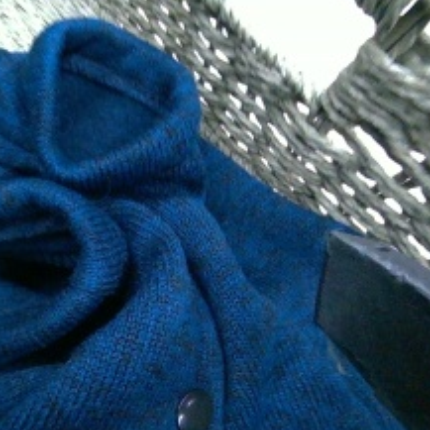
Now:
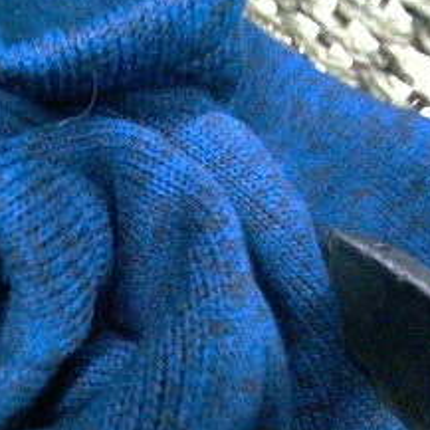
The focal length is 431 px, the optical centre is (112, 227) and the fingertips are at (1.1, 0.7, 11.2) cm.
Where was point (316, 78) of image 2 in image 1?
[265, 192]
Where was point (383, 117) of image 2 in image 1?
[307, 219]
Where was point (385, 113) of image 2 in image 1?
[308, 217]
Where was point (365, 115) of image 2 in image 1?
[296, 217]
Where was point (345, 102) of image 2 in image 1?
[283, 208]
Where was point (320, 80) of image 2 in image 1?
[267, 194]
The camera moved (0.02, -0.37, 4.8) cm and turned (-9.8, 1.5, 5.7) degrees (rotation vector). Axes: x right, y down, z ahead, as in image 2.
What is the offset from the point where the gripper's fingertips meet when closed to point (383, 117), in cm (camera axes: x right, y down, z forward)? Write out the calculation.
Match in image 1: (307, 219)
Lens distortion: small
With the camera's turn undone = (307, 219) rotated by (9.8, -1.5, -5.7) degrees = (292, 126)
Disparity in x = 292 - 383 = -91 px
Pixels from centre = 292 - 112 = 180 px
Depth = (focal length × move right - pixels from centre × move ahead) / disparity = (431 × 0.02 - 180 × 4.8) / (-91) = (8.62 - 864) / (-91) = -855.38 / (-91) = 9.4 cm
Right of the camera = (x - centre x) × depth / focal length = (383 - 112) × 9.4 / 431 = 5.9 cm
Down from the camera = (y - centre y) × depth / focal length = (117 - 227) × 9.4 / 431 = -2.4 cm
From the fingertips = (right, down, depth) - fingertips = (5.9, -2.4, 9.4) - (1.1, 0.7, 11.2) = (4.8, -3.1, -1.8) cm
Would closing now pinch that exact spot? no
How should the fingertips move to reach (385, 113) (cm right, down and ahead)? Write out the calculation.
Match in image 1: (308, 217)
Lens distortion: small
With the camera's turn undone = (308, 217) rotated by (9.8, -1.5, -5.7) degrees = (293, 124)
Disparity in x = 293 - 385 = -92 px
Pixels from centre = 293 - 112 = 181 px
Depth = (focal length × move right - pixels from centre × move ahead) / disparity = (431 × 0.02 - 181 × 4.8) / (-92) = (8.62 - 868.8) / (-92) = -860.18 / (-92) = 9.3 cm
Right of the camera = (x - centre x) × depth / focal length = (385 - 112) × 9.3 / 431 = 5.9 cm
Down from the camera = (y - centre y) × depth / focal length = (113 - 227) × 9.3 / 431 = -2.5 cm
From the fingertips = (right, down, depth) - fingertips = (5.9, -2.5, 9.3) - (1.1, 0.7, 11.2) = (4.8, -3.2, -1.9) cm
Would closing now pinch that exact spot? no
